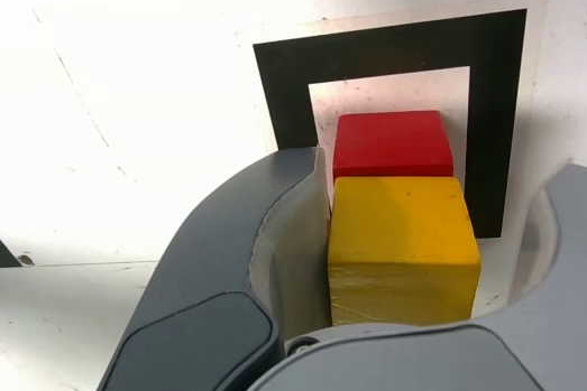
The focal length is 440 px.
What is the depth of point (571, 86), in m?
0.163
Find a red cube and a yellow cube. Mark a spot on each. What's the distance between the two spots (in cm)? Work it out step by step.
Red cube: at (404, 143), depth: about 15.6 cm
Yellow cube: at (404, 259), depth: about 11.7 cm
Gap in the image plane: about 3.6 cm
Depth gap = 15.6 - 11.7 = 3.9 cm
Total distance = sqrt(gap in the image plane^2 + depth gap^2) = sqrt(3.6^2 + 3.9^2) = 5.3 cm
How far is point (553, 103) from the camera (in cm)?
16.8
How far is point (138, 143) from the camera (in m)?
0.195
